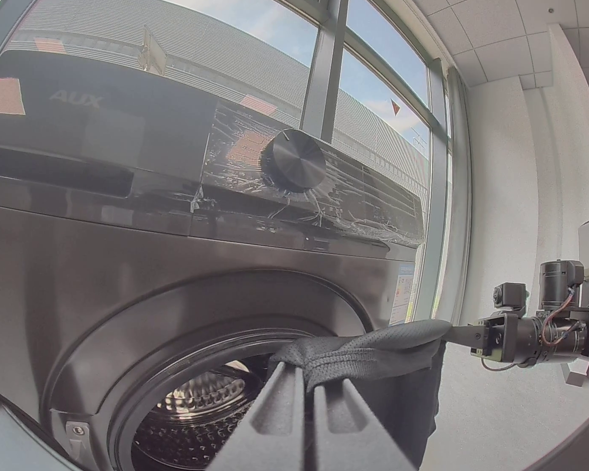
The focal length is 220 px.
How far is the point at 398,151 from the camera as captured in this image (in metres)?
1.443

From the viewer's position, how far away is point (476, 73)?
160.7 centimetres

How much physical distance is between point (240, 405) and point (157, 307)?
1.680ft

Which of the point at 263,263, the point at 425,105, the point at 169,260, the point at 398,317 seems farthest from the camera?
the point at 425,105

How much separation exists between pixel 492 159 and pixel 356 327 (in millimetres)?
2457

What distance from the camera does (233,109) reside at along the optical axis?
18.0cm

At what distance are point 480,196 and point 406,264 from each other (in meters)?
2.166

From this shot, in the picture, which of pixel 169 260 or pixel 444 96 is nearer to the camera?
pixel 169 260

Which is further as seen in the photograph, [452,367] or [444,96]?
[444,96]

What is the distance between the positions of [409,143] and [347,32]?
0.946m

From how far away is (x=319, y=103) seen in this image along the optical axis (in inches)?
36.03

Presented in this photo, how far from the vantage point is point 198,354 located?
176 millimetres

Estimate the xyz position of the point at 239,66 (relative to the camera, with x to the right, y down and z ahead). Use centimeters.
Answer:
(-25.5, -75.9, 82.4)

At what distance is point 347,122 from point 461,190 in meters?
1.434

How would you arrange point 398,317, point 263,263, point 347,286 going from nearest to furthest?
point 263,263, point 347,286, point 398,317

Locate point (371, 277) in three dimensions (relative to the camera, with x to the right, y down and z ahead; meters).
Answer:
(0.109, 0.060, 0.300)

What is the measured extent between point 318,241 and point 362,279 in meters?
0.100

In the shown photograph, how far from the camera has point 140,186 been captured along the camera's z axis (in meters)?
0.138

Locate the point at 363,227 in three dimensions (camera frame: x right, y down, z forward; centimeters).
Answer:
(8.7, -1.0, 27.1)

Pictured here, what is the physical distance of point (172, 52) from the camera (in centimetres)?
65.4

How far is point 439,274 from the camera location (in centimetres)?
177.5

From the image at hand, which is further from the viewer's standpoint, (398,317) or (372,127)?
(372,127)

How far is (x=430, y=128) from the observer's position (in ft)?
5.741
